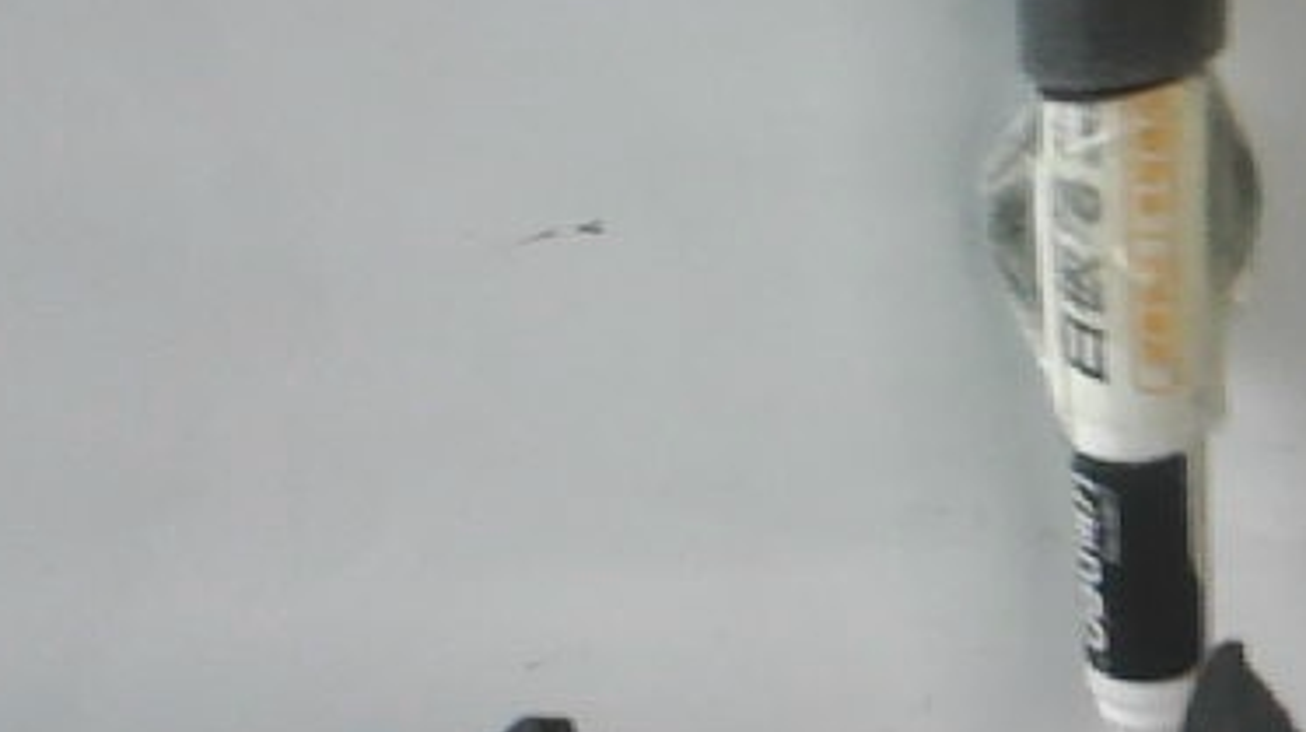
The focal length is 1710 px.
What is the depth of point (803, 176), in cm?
19.3
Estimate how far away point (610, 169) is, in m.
0.193
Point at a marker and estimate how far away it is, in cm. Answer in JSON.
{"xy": [1125, 201], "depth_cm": 16.8}
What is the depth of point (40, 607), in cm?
22.5
